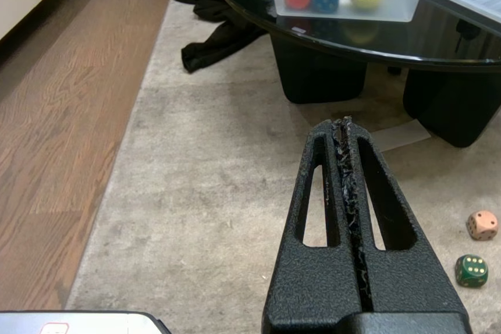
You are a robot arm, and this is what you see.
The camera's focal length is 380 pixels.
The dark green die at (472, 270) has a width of 2 in.
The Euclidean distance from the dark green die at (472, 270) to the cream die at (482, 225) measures 5 in.
